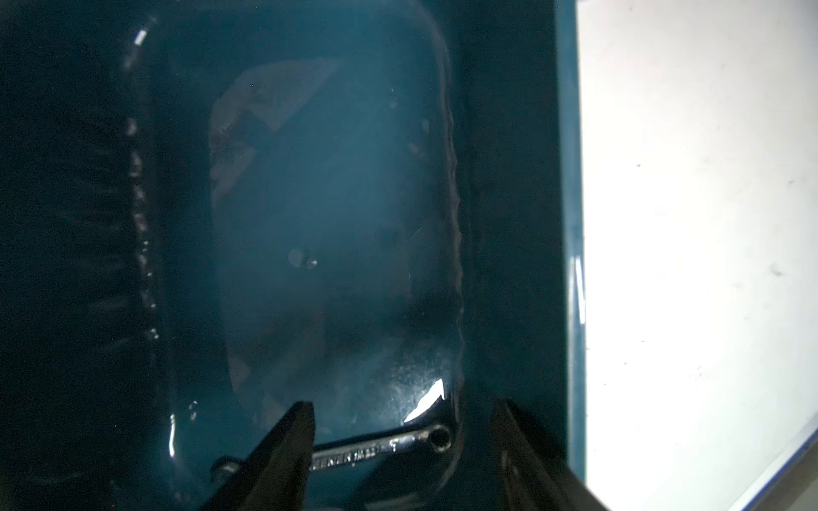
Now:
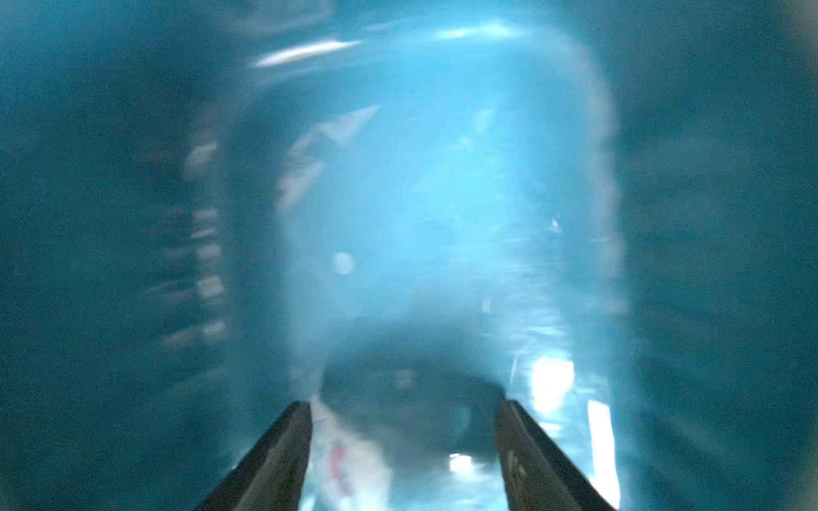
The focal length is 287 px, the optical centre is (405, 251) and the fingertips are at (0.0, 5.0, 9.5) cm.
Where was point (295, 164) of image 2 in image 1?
[225, 148]
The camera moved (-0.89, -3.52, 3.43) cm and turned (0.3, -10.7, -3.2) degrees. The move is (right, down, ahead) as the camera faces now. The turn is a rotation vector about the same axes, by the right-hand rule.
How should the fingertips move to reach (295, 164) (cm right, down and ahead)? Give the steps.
Match in image 1: (225, 148)
Lens distortion: small, but non-square pixels can throw off triangulation
Depth by eye ≈ 10.4 cm
Right of the camera ≈ -4.0 cm
Down from the camera ≈ -3.0 cm
Offset = (right, down, depth) - fingertips = (-4.0, -3.0, 10.4) - (0.0, 5.0, 9.5) = (-4.0, -8.0, 0.9) cm
Between the fingers? no
